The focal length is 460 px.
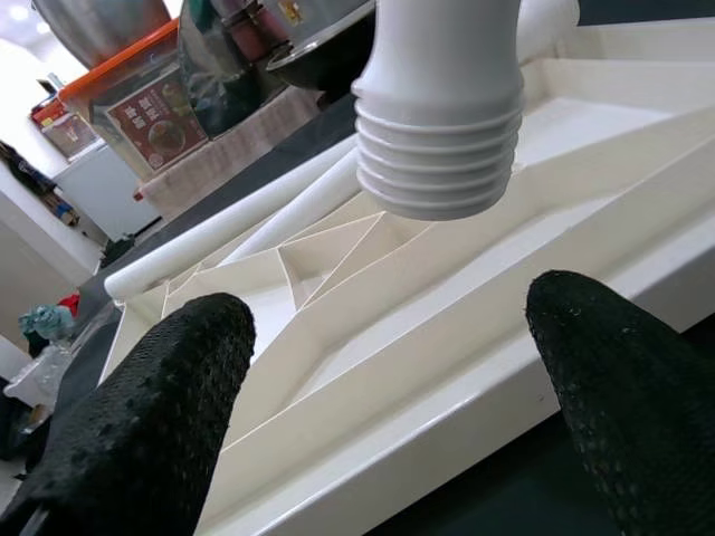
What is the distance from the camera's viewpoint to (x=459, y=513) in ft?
0.56

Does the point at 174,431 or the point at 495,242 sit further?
the point at 495,242

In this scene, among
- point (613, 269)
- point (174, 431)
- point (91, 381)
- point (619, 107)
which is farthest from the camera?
point (91, 381)

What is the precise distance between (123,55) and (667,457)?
1.26 metres

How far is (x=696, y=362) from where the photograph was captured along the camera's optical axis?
6.4 cm

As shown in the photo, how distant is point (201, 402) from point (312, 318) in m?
0.20

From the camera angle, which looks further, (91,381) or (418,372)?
(91,381)

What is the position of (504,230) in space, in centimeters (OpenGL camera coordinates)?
(8.7, 2.6, -27.4)

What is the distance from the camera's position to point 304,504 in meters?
0.17

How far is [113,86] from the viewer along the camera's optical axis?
3.484 ft

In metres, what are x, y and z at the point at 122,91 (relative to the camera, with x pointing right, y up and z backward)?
(-0.566, 0.435, -1.071)

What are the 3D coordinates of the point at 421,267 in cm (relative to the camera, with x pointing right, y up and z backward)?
(3.7, 0.3, -27.5)

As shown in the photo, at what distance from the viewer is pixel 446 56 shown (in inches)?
3.77

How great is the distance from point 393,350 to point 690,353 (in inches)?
5.97

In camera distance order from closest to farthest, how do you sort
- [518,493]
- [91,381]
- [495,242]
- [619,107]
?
[518,493], [495,242], [619,107], [91,381]

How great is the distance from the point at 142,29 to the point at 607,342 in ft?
4.23

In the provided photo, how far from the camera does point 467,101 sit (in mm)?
97

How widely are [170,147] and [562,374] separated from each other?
48.32 inches

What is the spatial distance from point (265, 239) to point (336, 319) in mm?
151

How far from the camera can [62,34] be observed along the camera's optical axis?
1.04 metres

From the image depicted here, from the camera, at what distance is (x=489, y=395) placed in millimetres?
171

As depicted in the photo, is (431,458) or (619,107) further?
(619,107)

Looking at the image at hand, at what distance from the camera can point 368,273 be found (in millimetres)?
276
